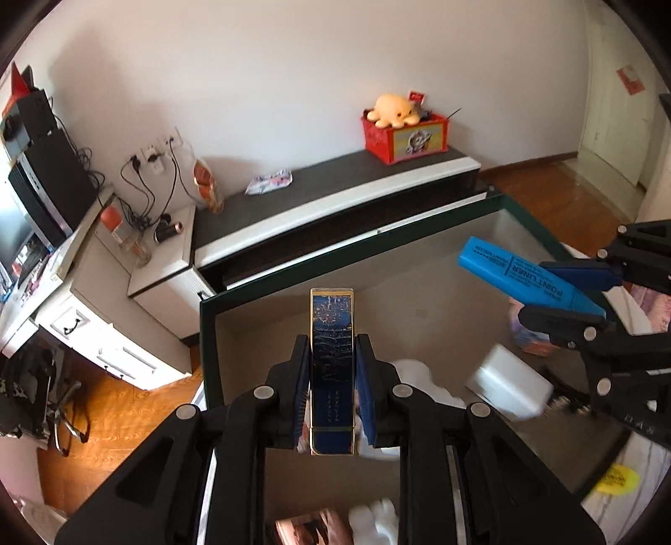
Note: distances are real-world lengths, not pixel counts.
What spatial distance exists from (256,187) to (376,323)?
932 mm

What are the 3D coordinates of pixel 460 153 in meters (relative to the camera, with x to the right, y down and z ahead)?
(0.583, -0.548, 0.956)

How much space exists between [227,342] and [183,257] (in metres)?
0.716

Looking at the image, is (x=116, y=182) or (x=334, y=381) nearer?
(x=334, y=381)

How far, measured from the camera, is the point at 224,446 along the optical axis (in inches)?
2.11

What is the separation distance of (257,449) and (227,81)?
3.458 ft

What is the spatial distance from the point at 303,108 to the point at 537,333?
1.057 metres

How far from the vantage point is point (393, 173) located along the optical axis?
2.974 feet

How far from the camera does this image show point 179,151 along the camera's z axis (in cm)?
80.3

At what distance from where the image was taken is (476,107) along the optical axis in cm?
106.2

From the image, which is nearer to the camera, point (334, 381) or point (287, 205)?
point (334, 381)

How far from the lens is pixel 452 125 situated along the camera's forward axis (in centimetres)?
112.2

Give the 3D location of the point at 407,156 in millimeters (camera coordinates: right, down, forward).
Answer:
(318, -493, 952)

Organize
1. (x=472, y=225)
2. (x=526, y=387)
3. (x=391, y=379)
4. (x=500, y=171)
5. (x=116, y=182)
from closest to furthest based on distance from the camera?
(x=391, y=379)
(x=526, y=387)
(x=472, y=225)
(x=116, y=182)
(x=500, y=171)

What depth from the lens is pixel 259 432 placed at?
0.210 feet

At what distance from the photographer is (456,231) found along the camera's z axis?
206 millimetres

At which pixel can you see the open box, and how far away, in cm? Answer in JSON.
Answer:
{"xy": [209, 336], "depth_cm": 16.2}

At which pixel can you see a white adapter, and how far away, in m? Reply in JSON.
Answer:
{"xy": [510, 388], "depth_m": 0.111}

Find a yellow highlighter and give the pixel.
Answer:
(620, 485)

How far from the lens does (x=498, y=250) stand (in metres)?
0.128
